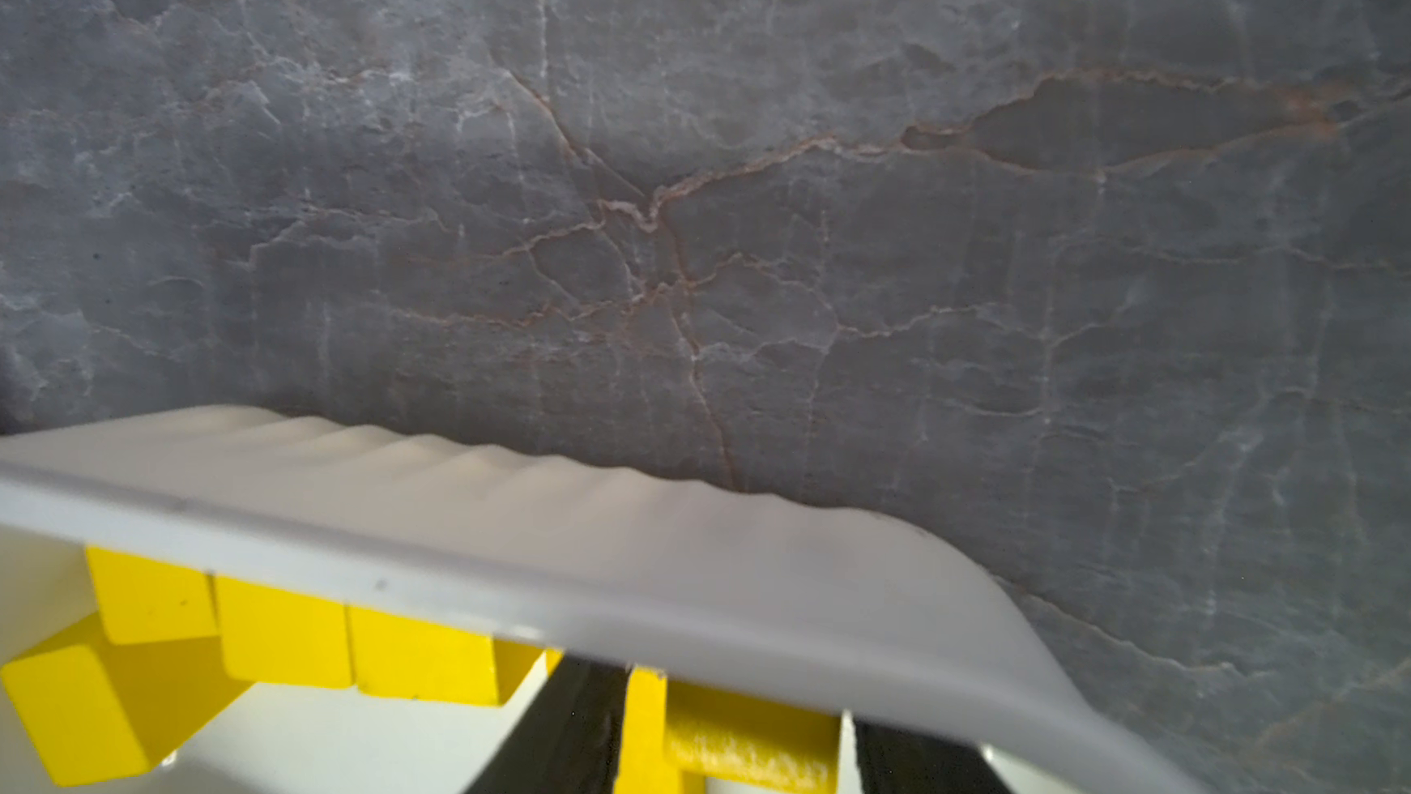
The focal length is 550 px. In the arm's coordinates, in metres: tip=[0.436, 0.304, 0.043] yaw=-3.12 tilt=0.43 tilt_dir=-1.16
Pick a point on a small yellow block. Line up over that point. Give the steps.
Small yellow block: at (154, 597)
Where the gripper would land: (756, 562)
Error right in the image ≈ -0.111 m
Error up in the image ≈ 0.000 m
Image right, in the arm's axes = (cos(yaw), sin(yaw)) = (cos(-3.12), sin(-3.12)) = (-1.000, -0.022)
Image up, in the arm's axes = (-sin(yaw), cos(yaw)) = (0.022, -1.000)
Move = error right × image right + error up × image up = -0.111 × (-1.000, -0.022) + 0.000 × (0.022, -1.000) = (0.111, 0.002) m
Goal = tip + move = (0.436, 0.304) + (0.111, 0.002) = (0.547, 0.306) m
Length of the move = √(0.111² + 0.002²) = 0.111 m
Lined up to begin with (within 0.02 m)? 0.111 ≥ 0.02, so no
